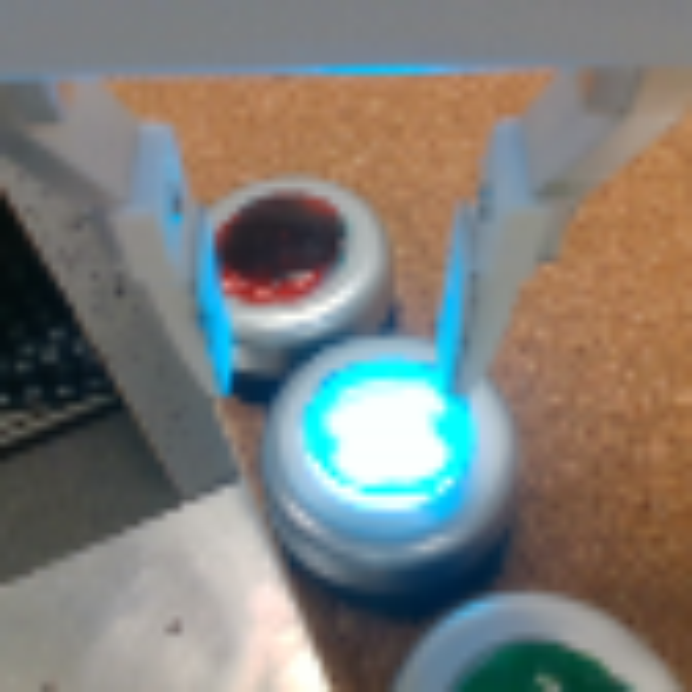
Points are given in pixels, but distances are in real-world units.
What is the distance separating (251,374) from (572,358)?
0.102 metres

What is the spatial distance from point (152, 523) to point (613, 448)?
57.4cm

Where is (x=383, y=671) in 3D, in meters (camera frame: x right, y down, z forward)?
(0.007, 0.084, 0.226)

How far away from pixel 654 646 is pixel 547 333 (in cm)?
10.2

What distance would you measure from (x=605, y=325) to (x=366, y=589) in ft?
0.398

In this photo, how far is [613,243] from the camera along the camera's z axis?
0.302 metres

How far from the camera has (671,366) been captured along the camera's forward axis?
271 millimetres

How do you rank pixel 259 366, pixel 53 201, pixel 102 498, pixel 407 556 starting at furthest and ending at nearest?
pixel 102 498
pixel 53 201
pixel 259 366
pixel 407 556

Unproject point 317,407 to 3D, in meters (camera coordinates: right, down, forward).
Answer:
(-0.010, 0.016, 0.224)

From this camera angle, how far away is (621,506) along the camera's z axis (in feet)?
0.807

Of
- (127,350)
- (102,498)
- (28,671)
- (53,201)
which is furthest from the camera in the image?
(102,498)

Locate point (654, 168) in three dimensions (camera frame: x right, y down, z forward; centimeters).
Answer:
(11.0, -6.6, 32.0)

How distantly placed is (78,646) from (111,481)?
4.181ft

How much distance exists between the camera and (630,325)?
0.282 m

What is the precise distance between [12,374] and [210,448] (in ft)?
2.141

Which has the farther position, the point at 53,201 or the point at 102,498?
the point at 102,498

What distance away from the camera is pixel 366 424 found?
0.220m

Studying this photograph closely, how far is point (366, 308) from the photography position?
0.260 metres

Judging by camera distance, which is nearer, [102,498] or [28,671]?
[28,671]

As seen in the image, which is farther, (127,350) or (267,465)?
(127,350)

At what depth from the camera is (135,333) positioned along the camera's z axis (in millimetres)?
1395

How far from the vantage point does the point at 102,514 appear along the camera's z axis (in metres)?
1.885

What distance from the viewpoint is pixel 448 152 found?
1.108 feet
